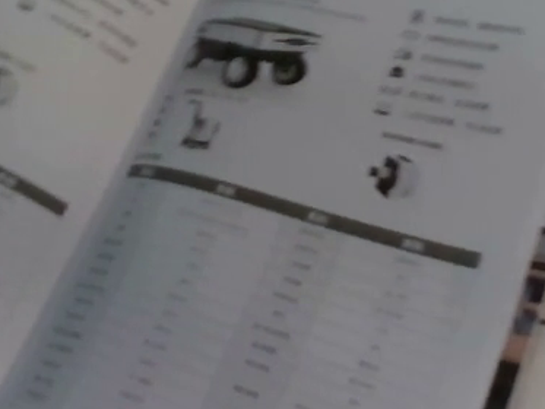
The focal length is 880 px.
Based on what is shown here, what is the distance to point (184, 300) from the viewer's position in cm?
40.4

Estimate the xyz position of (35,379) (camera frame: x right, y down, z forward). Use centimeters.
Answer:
(-10.9, 8.1, 40.9)

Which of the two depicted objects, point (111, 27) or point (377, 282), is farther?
point (111, 27)

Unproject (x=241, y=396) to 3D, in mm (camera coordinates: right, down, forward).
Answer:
(-13, 82, 372)

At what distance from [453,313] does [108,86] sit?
8.54 inches

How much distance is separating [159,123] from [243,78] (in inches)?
1.95

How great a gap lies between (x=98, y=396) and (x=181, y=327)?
48 mm

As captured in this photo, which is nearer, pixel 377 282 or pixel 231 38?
pixel 377 282

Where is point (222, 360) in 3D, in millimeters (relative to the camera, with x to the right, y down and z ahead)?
(-22, 68, 383)

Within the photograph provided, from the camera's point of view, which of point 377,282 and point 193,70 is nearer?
point 377,282

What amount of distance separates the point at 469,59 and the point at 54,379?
24.5cm

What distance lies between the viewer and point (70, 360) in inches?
16.07

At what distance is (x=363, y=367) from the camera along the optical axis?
362 millimetres

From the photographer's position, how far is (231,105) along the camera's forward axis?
45.4cm

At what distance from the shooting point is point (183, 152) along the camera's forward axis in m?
0.449

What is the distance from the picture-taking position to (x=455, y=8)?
1.451 ft

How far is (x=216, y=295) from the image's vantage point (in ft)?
1.312

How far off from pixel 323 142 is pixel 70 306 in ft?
0.472

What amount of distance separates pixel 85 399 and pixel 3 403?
0.041 m

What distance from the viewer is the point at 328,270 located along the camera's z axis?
0.390 m

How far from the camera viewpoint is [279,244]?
40.3 cm
